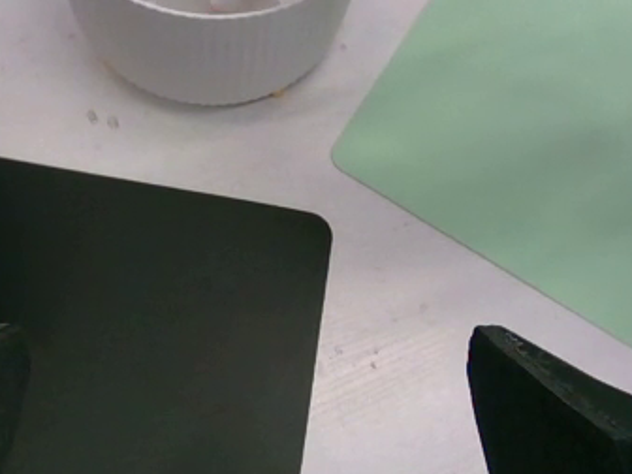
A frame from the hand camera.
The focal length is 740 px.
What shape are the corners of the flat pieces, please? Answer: Rounded
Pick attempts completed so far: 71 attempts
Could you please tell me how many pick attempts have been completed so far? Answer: 71 attempts
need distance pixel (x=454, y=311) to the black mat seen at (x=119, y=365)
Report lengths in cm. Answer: Approximately 16.4 centimeters.
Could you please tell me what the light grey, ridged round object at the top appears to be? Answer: A round container or lid
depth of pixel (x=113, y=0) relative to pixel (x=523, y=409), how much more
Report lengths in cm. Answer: Approximately 17.9 centimeters.
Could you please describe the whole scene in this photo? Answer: A dark, flat piece with rounded corners and a pale green flat piece lie on a whitish surface with a few small marks. Part of a light grey, ridged round container is visible at the top. Black gripper parts show at the lower edges of the photo.
